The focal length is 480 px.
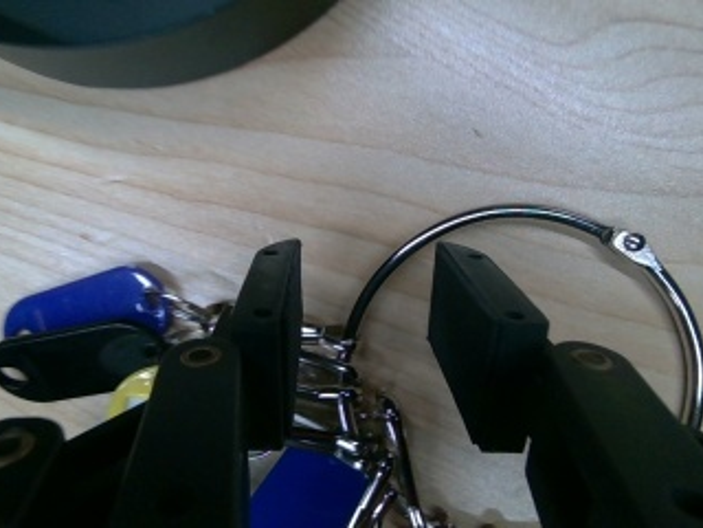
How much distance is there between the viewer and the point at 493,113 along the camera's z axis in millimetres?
114

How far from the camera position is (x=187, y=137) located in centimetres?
11.6

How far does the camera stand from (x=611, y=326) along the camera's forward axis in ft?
0.391

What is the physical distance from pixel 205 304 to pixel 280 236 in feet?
0.086

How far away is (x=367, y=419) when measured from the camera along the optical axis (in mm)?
116

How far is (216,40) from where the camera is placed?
0.095 metres

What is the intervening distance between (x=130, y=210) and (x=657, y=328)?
134 millimetres

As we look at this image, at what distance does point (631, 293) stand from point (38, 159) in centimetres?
15.1

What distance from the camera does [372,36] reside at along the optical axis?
0.371 ft

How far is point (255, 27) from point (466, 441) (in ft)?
0.358

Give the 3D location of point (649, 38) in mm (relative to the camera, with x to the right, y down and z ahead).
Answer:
(68, -52, 112)

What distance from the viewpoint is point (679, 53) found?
0.368ft

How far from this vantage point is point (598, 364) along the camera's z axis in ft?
0.230

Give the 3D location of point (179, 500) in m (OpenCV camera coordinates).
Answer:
(-0.017, 0.023, 0.046)

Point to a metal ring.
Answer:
[521,212]
